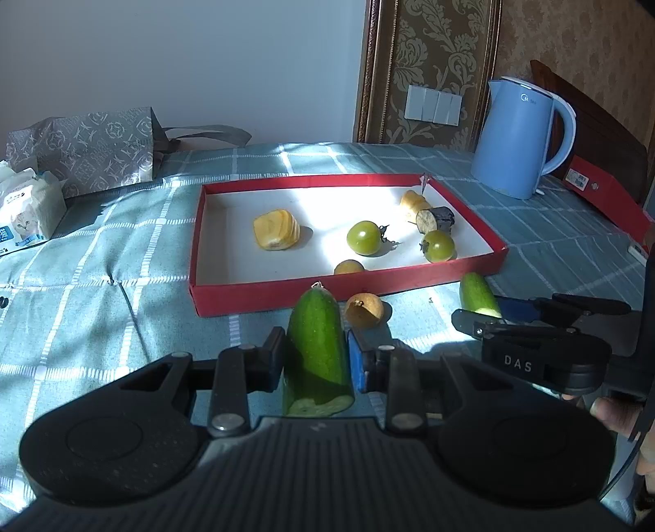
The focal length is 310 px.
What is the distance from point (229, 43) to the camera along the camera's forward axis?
0.54m

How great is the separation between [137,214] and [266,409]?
0.31 metres

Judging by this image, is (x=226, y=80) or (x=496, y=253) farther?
(x=226, y=80)

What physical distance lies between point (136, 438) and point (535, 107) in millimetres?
649

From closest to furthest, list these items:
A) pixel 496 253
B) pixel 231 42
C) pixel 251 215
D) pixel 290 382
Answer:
pixel 290 382 < pixel 496 253 < pixel 251 215 < pixel 231 42

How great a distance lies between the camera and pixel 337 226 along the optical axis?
1.125 feet

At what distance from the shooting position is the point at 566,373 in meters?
0.12

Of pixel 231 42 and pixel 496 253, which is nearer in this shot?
pixel 496 253

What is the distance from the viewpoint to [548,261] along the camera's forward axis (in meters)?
0.34

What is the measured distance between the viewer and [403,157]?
59.3 centimetres

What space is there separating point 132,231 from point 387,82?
61.1 cm

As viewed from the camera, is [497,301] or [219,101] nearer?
[497,301]

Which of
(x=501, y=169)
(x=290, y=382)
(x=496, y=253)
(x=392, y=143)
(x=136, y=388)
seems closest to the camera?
(x=136, y=388)

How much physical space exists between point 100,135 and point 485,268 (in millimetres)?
541

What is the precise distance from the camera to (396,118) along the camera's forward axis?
2.226 ft

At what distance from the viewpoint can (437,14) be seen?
1.706 feet

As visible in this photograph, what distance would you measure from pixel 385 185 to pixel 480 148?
28.7cm

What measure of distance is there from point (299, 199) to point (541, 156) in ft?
1.62

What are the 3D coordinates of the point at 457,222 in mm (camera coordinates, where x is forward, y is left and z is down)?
(363, -179, -49)

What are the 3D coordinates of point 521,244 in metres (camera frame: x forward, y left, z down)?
(0.364, -0.290, -0.022)

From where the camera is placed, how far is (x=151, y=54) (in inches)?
19.69

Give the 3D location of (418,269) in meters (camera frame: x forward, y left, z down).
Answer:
(0.248, -0.085, 0.008)

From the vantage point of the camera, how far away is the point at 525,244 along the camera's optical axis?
14.36 inches
